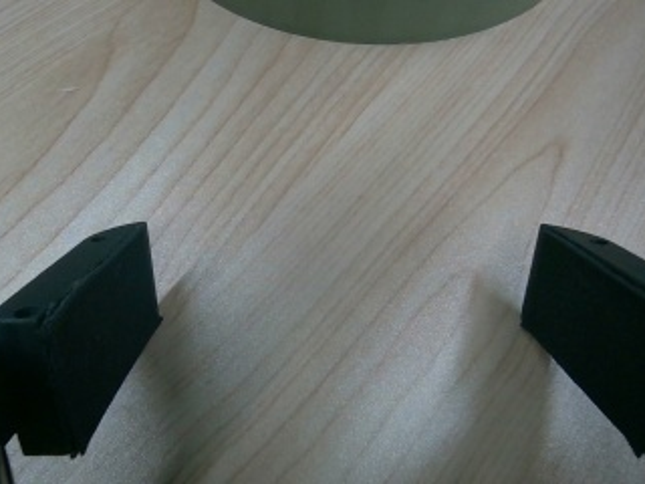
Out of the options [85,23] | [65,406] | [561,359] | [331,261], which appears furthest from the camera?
[85,23]

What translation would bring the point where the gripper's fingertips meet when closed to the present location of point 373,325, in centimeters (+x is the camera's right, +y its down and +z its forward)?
(0.7, 1.1, -1.5)

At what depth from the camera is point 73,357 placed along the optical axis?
0.061 m

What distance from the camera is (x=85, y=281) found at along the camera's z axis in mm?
65

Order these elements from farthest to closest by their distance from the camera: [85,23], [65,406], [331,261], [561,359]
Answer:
1. [85,23]
2. [331,261]
3. [561,359]
4. [65,406]

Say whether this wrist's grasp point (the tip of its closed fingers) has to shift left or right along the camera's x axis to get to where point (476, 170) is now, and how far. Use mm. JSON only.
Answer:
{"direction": "right", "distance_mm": 36}

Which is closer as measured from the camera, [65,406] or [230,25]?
[65,406]

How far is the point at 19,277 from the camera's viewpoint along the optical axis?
10.1cm

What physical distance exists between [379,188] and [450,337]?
0.041 m

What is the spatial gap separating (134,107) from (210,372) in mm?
79

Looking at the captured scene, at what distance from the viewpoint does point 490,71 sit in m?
0.135

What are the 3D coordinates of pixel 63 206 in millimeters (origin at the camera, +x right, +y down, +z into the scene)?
(-67, -9, 109)

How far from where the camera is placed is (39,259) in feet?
0.338

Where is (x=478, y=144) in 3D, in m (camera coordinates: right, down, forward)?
(0.043, -0.027, 0.122)

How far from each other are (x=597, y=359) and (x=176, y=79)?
4.92 inches

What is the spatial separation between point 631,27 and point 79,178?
176mm

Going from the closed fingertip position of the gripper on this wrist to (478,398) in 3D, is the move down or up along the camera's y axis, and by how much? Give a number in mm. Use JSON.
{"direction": "down", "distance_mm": 25}

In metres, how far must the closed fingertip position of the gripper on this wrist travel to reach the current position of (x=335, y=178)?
0.024

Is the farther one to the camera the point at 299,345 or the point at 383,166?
the point at 383,166

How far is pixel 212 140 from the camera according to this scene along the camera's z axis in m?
0.120

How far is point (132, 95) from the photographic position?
4.95 inches

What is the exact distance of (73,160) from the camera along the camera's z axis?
0.379ft

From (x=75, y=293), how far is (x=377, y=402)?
0.203ft

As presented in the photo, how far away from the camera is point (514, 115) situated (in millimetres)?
127

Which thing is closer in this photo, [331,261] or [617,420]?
[617,420]

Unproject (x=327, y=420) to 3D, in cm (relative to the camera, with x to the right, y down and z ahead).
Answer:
(0.1, 3.7, 9.0)

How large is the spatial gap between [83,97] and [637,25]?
0.176 metres
